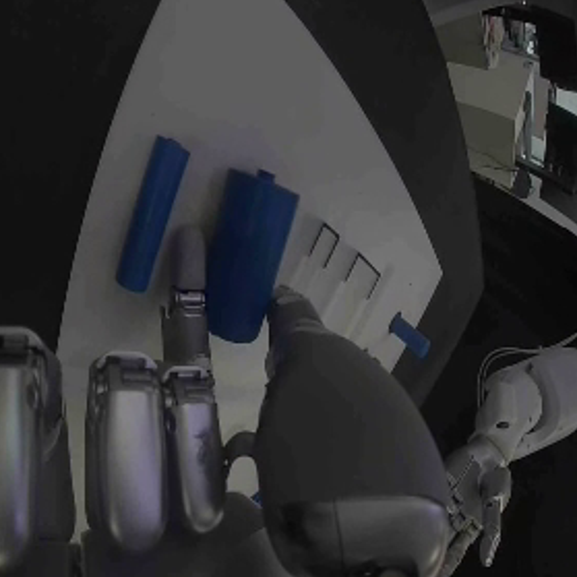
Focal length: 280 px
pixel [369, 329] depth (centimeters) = 26
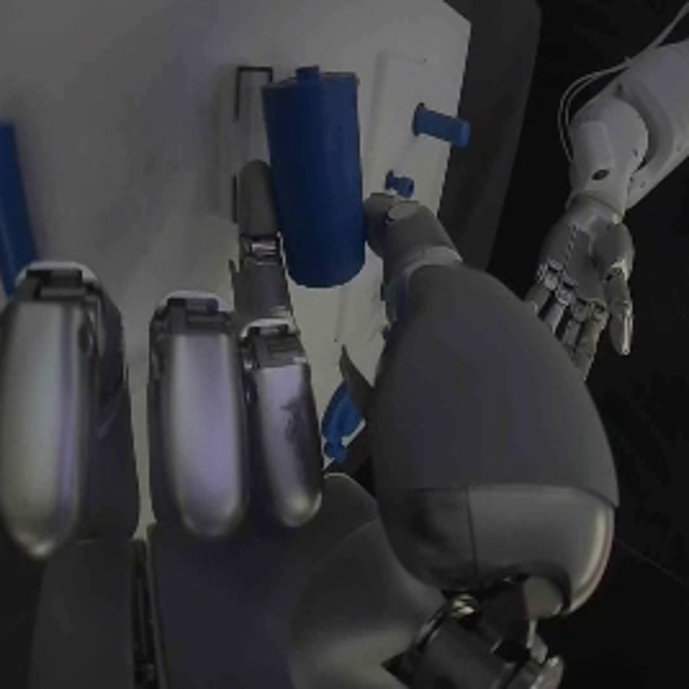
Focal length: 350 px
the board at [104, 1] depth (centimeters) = 7
